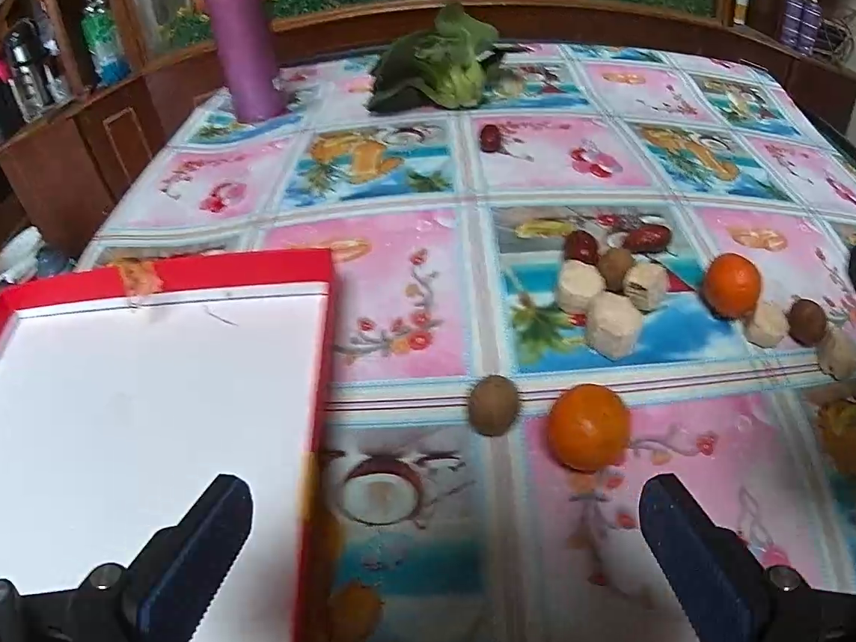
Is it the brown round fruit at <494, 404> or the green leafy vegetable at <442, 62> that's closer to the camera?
brown round fruit
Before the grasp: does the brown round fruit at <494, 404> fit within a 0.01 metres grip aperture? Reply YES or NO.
NO
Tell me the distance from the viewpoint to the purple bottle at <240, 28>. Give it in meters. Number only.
0.340
